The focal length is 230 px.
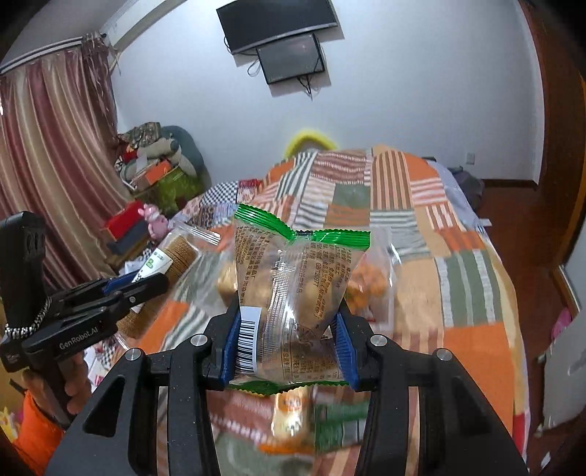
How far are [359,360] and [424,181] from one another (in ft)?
2.14

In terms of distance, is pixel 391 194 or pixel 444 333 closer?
pixel 444 333

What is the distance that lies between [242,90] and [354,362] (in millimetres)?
1734

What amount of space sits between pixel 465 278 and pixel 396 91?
1451 mm

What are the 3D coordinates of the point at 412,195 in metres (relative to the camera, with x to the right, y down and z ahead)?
(0.353, -0.135, 0.556)

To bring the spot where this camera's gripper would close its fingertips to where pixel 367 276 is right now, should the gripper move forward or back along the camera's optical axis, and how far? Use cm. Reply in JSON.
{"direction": "forward", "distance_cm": 9.4}

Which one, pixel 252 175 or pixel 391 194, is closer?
pixel 391 194

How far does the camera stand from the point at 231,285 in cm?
29.5

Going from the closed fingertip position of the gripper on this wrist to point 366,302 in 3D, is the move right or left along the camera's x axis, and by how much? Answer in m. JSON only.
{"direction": "right", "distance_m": 0.079}

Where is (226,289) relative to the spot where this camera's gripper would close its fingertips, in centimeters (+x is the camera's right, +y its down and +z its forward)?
(-8.2, 2.6, 16.6)

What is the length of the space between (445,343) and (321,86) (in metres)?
1.54

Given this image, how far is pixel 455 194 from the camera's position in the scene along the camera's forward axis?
0.52 m

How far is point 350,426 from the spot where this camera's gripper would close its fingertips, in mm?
148

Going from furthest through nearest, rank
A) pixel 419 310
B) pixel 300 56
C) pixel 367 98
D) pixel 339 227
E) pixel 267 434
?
pixel 367 98 → pixel 300 56 → pixel 339 227 → pixel 419 310 → pixel 267 434

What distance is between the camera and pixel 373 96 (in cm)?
118.7

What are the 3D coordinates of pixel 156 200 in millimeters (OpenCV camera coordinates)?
(-996, -328, 1510)

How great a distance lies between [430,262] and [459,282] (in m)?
0.06

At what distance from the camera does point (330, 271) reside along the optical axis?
9.8cm

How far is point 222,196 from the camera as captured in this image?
3.718 feet

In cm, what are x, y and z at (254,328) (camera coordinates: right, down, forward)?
(-1.3, 3.6, 8.9)

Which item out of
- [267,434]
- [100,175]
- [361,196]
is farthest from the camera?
[100,175]

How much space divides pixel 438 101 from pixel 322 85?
2.700ft

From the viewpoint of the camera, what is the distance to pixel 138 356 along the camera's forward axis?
6.3cm

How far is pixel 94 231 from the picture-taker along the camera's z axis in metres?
1.29

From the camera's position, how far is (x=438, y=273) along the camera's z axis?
10.62 inches

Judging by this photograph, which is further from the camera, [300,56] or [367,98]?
[367,98]

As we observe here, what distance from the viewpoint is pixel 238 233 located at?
104 mm
